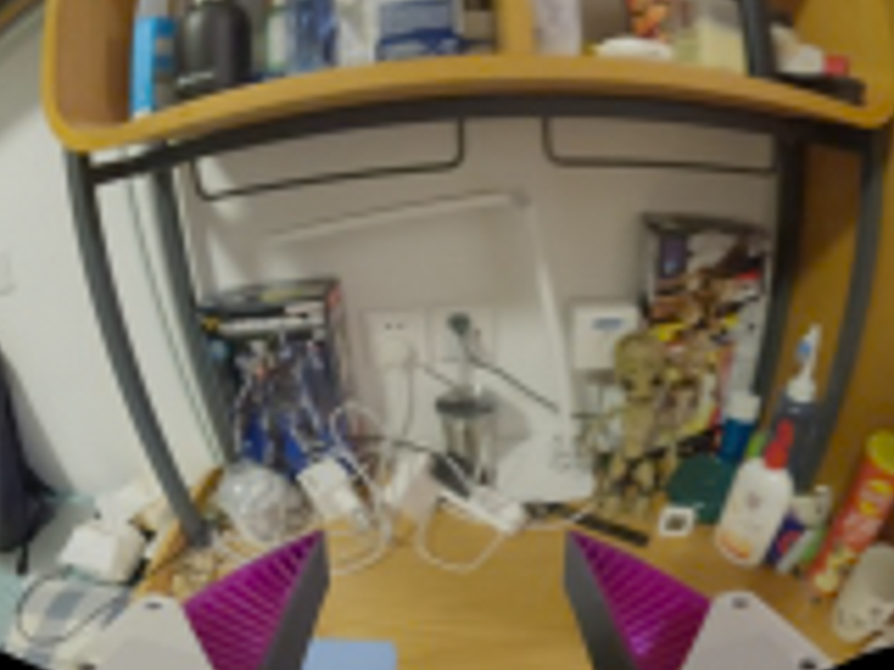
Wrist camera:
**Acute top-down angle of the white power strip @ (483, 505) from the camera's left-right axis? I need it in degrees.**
39 degrees

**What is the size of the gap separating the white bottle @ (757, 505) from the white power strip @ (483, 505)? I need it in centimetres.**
25 cm

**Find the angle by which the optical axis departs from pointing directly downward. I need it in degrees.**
66 degrees

